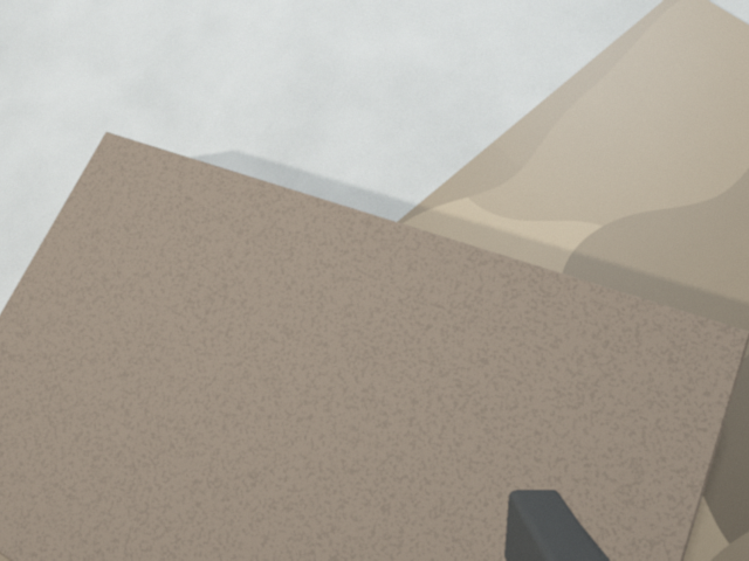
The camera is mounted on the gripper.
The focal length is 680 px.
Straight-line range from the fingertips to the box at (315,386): 7.7 cm.
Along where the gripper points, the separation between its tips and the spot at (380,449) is 6.0 cm.
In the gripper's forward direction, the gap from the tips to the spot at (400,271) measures 9.0 cm.
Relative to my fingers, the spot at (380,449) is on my right.
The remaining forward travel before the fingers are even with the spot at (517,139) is 13.6 cm.
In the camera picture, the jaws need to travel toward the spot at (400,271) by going up.
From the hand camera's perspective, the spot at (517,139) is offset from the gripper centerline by 7.2 cm up.
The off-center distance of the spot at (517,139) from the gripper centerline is 9.2 cm to the right.
